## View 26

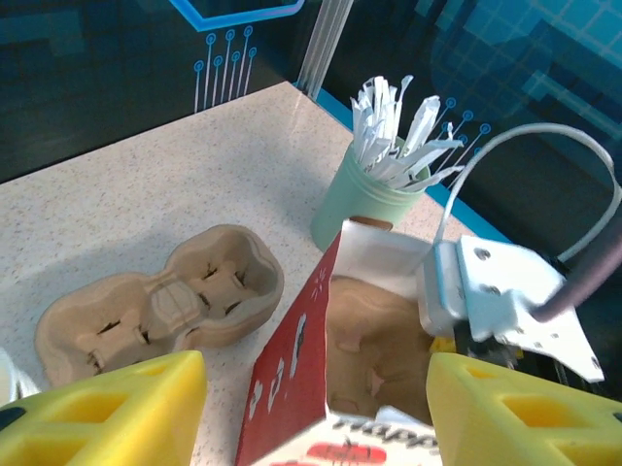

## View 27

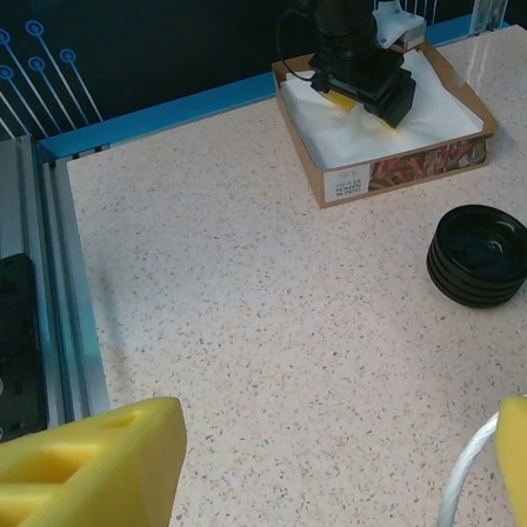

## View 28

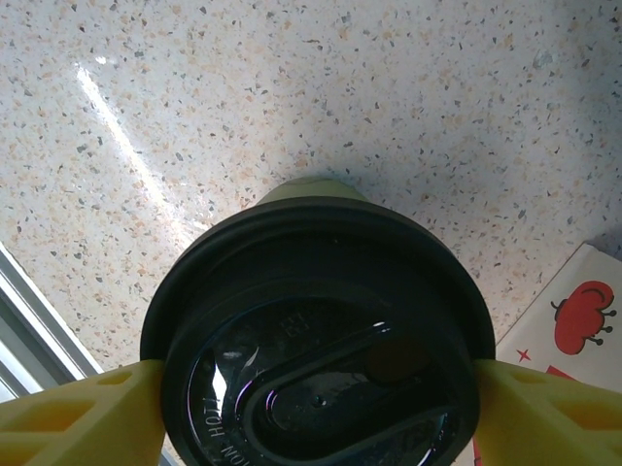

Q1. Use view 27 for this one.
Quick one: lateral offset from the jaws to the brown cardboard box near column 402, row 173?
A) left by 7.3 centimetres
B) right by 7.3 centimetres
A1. B) right by 7.3 centimetres

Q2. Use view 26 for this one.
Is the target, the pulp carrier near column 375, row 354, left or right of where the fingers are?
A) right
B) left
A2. A) right

